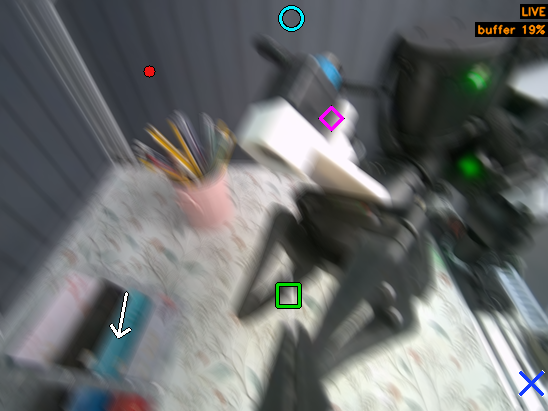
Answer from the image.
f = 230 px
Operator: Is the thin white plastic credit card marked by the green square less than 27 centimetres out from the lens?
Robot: yes
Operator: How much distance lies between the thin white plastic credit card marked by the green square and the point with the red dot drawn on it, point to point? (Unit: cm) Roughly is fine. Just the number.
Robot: 54
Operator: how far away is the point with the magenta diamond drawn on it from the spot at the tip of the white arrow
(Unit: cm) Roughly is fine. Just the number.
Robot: 34
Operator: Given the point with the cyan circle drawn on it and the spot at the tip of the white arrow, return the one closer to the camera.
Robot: spot at the tip of the white arrow
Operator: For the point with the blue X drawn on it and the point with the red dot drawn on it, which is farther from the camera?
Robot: point with the red dot drawn on it
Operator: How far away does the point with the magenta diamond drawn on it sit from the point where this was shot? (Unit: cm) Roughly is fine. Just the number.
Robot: 11
